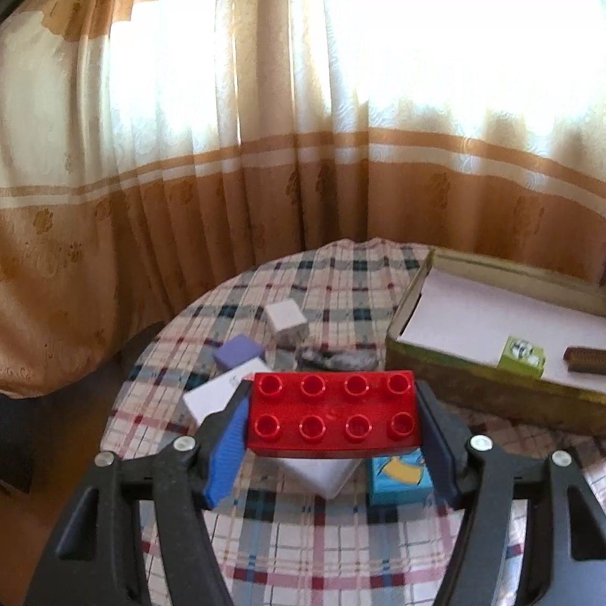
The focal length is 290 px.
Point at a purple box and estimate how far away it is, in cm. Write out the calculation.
Position in the image: (238, 353)
Endpoints: (214, 360), (257, 342)
Apparent span = √((257 - 214)² + (360 - 342)²) = 47 px
Real span ≈ 4.5 cm
Depth = focal length × real span / apparent span = 290 × 4.5 / 47 = 27.8 cm
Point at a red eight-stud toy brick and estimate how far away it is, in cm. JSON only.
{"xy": [336, 415], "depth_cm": 9.7}
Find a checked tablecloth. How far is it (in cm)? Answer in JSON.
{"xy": [341, 549], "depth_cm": 13.9}
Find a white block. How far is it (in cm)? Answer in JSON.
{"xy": [322, 475], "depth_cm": 16.4}
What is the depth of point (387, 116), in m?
0.425
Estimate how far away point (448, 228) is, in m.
0.505
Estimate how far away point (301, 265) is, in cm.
41.9
